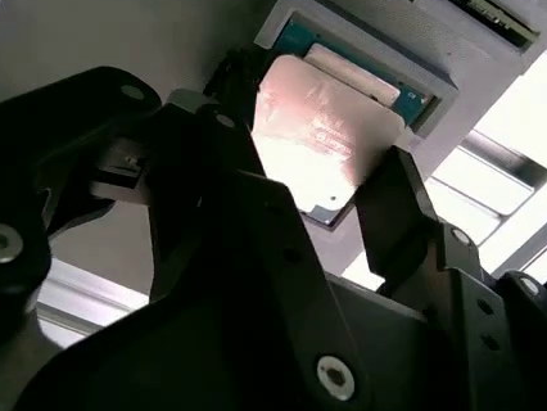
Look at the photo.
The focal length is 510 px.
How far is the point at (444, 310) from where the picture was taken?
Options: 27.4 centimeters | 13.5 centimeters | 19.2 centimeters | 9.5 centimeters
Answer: 9.5 centimeters
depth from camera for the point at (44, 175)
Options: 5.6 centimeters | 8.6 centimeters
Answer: 8.6 centimeters
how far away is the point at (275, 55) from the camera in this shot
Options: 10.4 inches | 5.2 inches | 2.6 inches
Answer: 5.2 inches
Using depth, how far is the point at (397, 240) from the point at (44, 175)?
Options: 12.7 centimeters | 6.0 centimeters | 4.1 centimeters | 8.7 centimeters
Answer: 8.7 centimeters
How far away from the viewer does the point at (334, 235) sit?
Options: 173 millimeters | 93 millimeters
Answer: 173 millimeters
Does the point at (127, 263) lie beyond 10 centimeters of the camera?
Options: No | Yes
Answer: Yes
